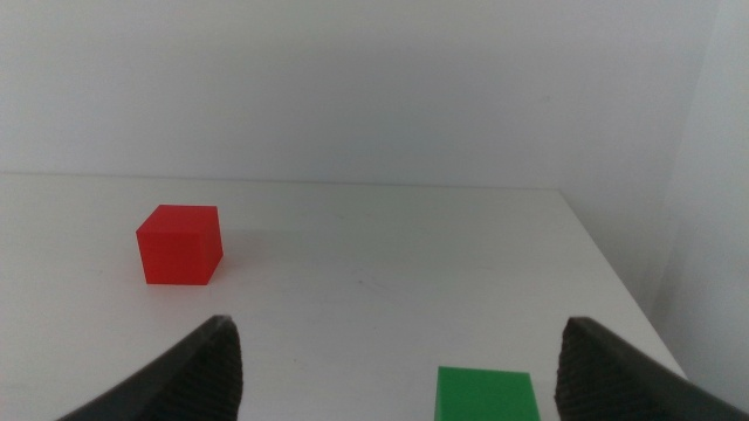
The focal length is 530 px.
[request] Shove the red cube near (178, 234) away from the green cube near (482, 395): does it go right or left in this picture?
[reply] Left
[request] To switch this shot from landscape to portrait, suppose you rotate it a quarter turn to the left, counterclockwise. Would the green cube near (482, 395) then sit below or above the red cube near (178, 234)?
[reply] Above
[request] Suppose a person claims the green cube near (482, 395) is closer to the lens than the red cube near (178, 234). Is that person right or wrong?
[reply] Right
